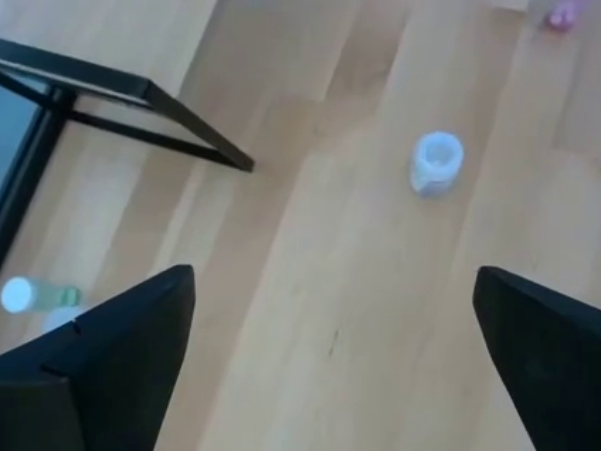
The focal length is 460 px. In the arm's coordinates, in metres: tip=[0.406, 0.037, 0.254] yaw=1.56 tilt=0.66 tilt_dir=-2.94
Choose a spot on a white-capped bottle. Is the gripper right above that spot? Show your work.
White-capped bottle: at (437, 160)
Where the gripper would land: (361, 336)
Offset right in the image ≈ 0.060 m
Offset up in the image ≈ 0.119 m
Image right, in the arm's axes = (cos(yaw), sin(yaw)) = (cos(1.56), sin(1.56)) = (0.011, 1.000)
Image up, in the arm's axes = (-sin(yaw), cos(yaw)) = (-1.000, 0.011)
Move = offset right × image right + offset up × image up = 0.060 × (0.011, 1.000) + 0.119 × (-1.000, 0.011) = (-0.118, 0.061) m
New position = tip + move = (0.406, 0.037) + (-0.118, 0.061) = (0.288, 0.098) m
Distance to move = √((-0.118)² + 0.061²) = 0.133 m
Lined up (within 0.02 m)? 0.133 ≥ 0.02, so no
